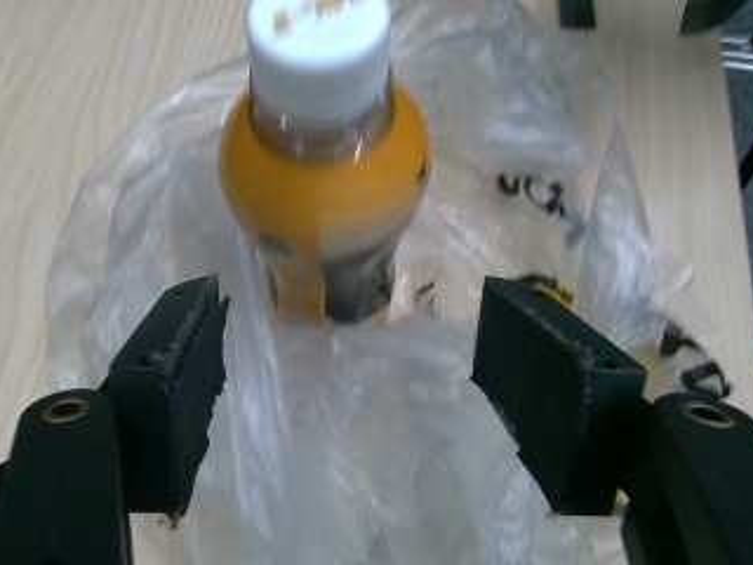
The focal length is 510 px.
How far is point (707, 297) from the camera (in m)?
0.25
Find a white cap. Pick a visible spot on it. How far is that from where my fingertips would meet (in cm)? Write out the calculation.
Where the fingertips would meet: at (349, 316), depth ≈ 11.4 cm
White cap: at (318, 41), depth ≈ 9.7 cm
Forward = object depth - fingertip depth = 9.7 - 11.4 = -1.7 cm
Right of the fingertips ≈ -0.7 cm
Down from the fingertips ≈ -5.4 cm
Straight-line distance = √(forward² + right² + down²) = √((-1.7)² + (-0.7)² + (-5.4)²) = 5.7 cm
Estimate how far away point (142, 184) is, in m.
0.19
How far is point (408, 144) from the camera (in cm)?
12.9
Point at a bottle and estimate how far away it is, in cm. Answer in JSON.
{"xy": [325, 147], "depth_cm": 11.6}
